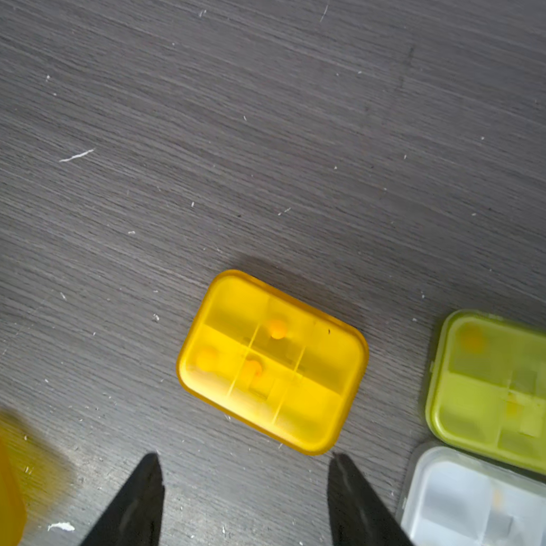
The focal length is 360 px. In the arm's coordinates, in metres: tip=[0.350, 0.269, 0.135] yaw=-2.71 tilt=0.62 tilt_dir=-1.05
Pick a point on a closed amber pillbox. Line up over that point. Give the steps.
Closed amber pillbox: at (271, 358)
Going straight down, the gripper lands at: (271, 397)
Error right in the picture ≈ 0.000 m
Error up in the picture ≈ 0.020 m
Picture right, in the arm's axes = (cos(yaw), sin(yaw)) = (cos(-2.71), sin(-2.71)) = (-0.908, -0.418)
Picture up, in the arm's axes = (-sin(yaw), cos(yaw)) = (0.418, -0.908)
Move = error right × picture right + error up × picture up = 0.000 × (-0.908, -0.418) + 0.020 × (0.418, -0.908) = (0.008, -0.018) m
Goal = tip + move = (0.350, 0.269) + (0.008, -0.018) = (0.358, 0.251) m
Length of the move = √(0.008² + (-0.018)²) = 0.01970 m
Lined up to begin with (within 0.02 m)? 0.01970 < 0.02, so yes
